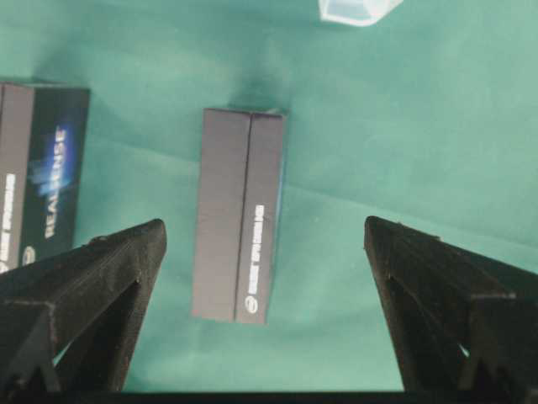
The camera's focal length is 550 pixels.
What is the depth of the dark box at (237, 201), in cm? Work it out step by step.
Physical size ≈ 13.9 cm
Edge pixels: (228, 321), (245, 112)
Size in the image = √((245 − 228)² + (321 − 112)²) = 210 px
Distance = focal length × physical size / size in the image = 550 × 13.9 / 210 = 36.4 cm
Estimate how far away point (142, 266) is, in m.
0.138
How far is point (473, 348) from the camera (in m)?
0.092
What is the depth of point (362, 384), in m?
0.467
